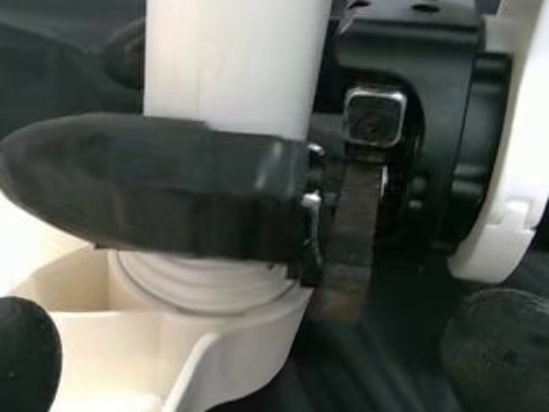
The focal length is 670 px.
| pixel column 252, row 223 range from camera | 12 cm |
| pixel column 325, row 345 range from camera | 20 cm |
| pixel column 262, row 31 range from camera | 12 cm |
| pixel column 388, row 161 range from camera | 13 cm |
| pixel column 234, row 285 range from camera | 15 cm |
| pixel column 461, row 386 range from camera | 10 cm |
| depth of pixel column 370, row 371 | 19 cm |
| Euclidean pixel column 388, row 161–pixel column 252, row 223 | 3 cm |
